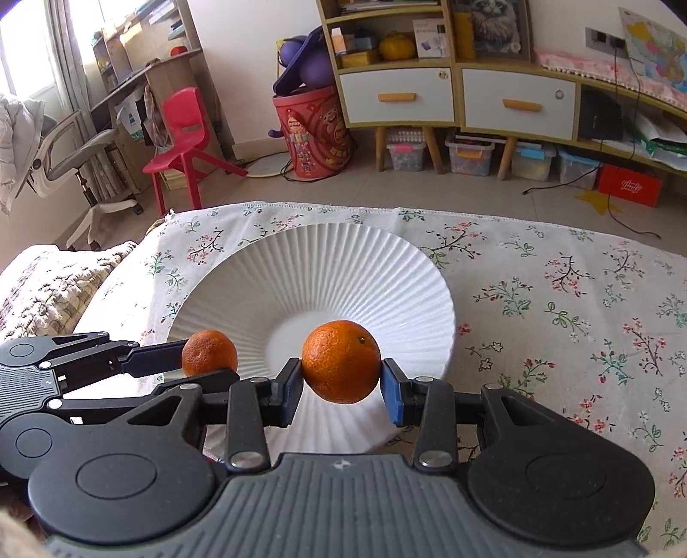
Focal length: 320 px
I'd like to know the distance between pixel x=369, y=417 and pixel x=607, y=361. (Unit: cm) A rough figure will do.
About 19 cm.
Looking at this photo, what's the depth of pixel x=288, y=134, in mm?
Estimated at 1111 mm.
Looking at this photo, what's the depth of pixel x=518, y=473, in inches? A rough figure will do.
2 in or so.
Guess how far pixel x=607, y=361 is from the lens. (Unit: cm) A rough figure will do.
Close to 18 cm.
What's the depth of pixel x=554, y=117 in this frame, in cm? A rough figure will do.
70 cm.
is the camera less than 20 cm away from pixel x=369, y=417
Yes
